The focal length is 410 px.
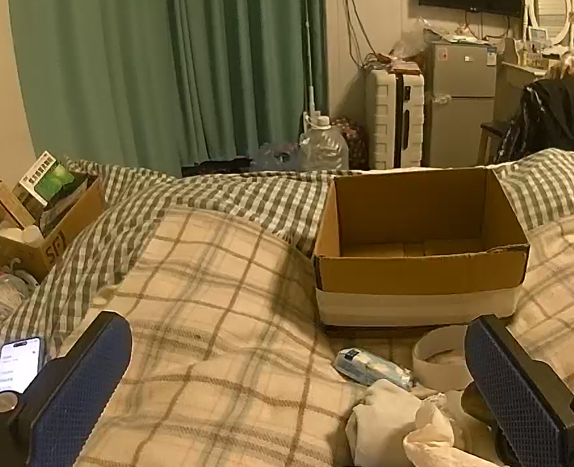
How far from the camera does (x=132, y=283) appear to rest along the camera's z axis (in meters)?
0.410

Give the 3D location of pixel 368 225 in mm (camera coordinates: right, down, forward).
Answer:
(114, -10, 559)

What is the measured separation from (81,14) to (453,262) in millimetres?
1343

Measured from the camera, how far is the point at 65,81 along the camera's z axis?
1.087 meters

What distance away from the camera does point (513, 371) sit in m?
0.076

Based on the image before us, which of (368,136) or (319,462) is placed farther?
(368,136)

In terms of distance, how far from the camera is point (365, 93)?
2.248m

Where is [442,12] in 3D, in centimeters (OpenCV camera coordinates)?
(94.6, -133.0, 205.9)

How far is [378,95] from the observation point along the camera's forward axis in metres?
1.955

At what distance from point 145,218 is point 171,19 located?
6.738ft

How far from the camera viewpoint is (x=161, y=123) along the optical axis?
2.031 m

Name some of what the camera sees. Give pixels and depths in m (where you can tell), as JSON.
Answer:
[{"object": "cream plaid blanket", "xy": [215, 408], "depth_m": 0.278}, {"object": "white ring", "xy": [437, 358]}, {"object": "lit phone", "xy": [19, 364], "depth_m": 0.414}, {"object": "open cardboard box", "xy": [421, 250]}, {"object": "small blue packet", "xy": [369, 366], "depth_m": 0.357}]

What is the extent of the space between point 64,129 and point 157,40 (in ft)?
3.572

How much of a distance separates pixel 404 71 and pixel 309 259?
5.609ft

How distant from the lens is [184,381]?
30.4 cm

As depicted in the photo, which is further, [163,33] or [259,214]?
[163,33]

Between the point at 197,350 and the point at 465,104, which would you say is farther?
the point at 465,104

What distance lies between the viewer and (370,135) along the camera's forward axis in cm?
220.3
